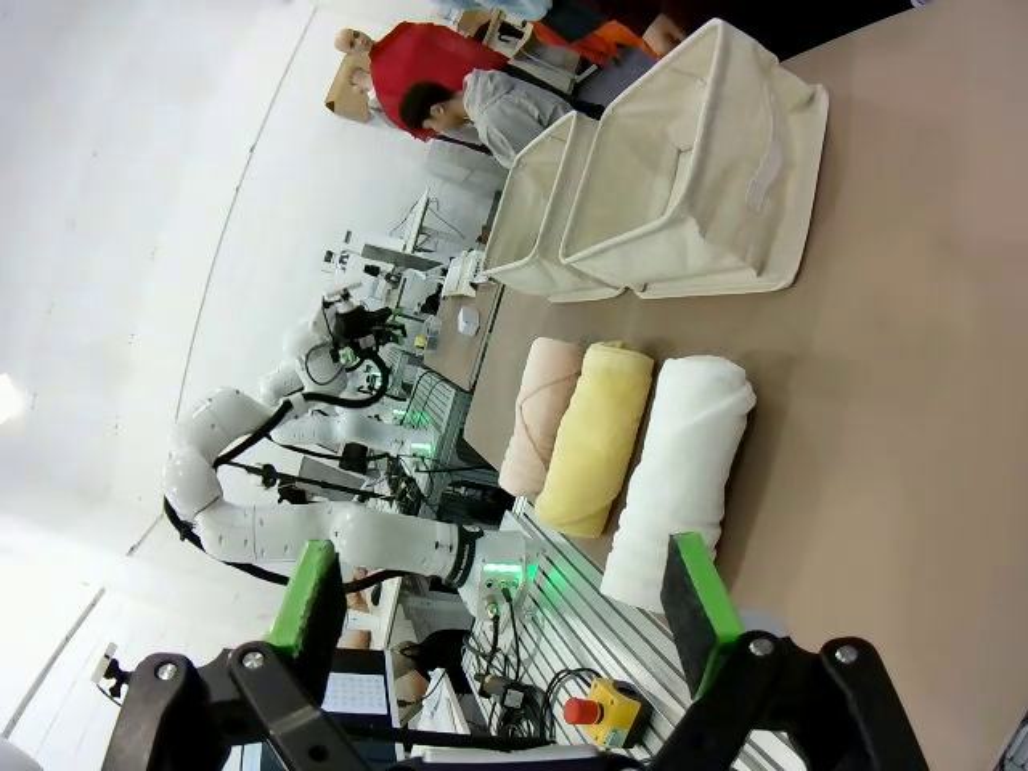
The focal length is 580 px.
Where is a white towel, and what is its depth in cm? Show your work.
Pixel: (704, 397)
Edge pixels: (646, 609), (716, 357)
Size in the image = sqrt((716 - 646)^2 + (609 - 357)^2) = 262 px
True size: about 21.0 cm
Distance = focal length * true size / size in the image = 580 * 21.0 / 262 = 46.5 cm
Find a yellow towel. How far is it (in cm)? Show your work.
Pixel: (598, 429)
Edge pixels: (567, 534), (624, 346)
Size in the image = sqrt((624 - 567)^2 + (534 - 346)^2) = 196 px
True size: about 21.3 cm
Distance = focal length * true size / size in the image = 580 * 21.3 / 196 = 63.0 cm
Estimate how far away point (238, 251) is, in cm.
420.6
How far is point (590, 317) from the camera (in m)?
0.839
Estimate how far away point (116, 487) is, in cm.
425.7
